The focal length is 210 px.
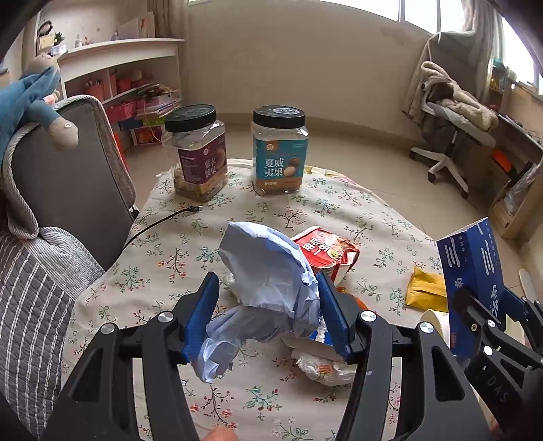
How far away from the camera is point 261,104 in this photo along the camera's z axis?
1.368 m

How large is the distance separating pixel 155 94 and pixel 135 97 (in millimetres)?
190

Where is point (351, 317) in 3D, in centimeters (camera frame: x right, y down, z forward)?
(3.3, 3.7, 7.3)

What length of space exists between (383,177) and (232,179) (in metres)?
0.925

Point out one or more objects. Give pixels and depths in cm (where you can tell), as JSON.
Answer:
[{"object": "crumpled pale blue paper", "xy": [268, 275], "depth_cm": 9.1}, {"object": "clear crumpled wrapper", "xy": [322, 368]}, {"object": "floral table", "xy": [190, 244], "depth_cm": 31.8}, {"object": "grey chair", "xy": [64, 176]}, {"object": "red snack pack", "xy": [326, 251], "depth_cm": 27.1}, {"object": "black cable", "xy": [160, 221]}]

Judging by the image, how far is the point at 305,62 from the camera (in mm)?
1101

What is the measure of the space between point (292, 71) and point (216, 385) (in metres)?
1.599

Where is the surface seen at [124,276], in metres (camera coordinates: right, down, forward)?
(-0.216, 0.078, 0.254)

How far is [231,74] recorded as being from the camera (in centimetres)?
119.7

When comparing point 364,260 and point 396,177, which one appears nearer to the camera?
point 364,260

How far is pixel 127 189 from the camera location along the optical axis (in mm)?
389

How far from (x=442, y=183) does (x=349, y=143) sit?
735mm

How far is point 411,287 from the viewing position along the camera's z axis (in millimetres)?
255

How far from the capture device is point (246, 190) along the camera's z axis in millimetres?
408

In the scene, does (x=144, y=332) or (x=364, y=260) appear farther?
(x=364, y=260)

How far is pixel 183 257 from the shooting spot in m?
0.299

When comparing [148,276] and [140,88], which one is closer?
[148,276]

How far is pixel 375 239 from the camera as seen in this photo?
333 mm
